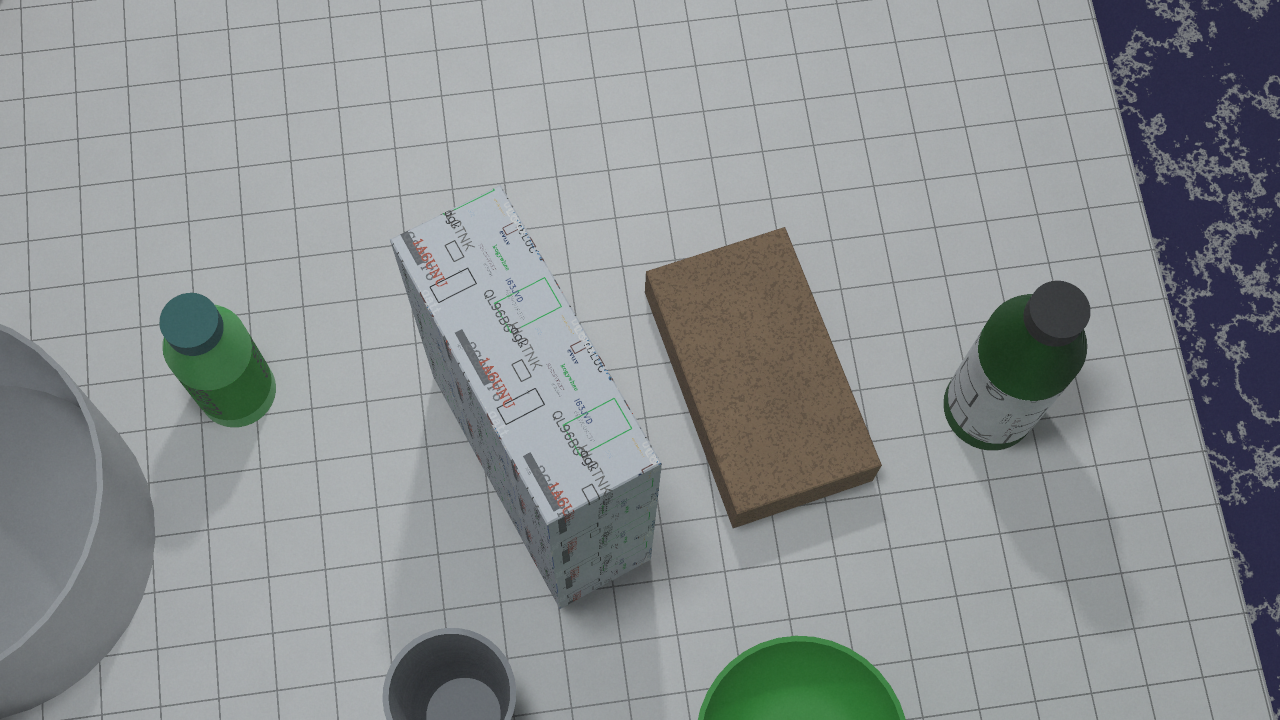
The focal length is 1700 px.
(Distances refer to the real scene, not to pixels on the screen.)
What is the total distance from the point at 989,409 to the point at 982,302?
110mm

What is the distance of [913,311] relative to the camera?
3.301 feet

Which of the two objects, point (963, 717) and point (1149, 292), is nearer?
point (963, 717)

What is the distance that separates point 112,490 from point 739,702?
34.8 cm

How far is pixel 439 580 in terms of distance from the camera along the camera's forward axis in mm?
950

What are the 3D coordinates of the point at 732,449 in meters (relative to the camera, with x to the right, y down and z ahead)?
(0.051, 0.049, 0.940)

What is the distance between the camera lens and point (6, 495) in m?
0.96

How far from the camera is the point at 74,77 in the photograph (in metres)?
1.04

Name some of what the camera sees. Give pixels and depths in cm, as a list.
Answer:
- bottle [1018,366]: 86.3 cm

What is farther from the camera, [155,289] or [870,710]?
[155,289]

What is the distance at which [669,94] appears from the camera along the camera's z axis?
1.05 m

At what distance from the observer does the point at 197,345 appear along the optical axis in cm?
86.6

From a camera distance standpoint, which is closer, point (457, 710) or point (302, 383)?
point (457, 710)

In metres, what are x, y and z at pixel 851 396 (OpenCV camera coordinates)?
(0.118, 0.020, 0.951)

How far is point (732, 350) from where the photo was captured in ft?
3.14

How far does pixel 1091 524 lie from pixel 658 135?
0.34 metres

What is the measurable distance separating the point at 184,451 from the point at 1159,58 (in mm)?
1337

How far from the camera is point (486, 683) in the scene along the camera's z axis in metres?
0.93
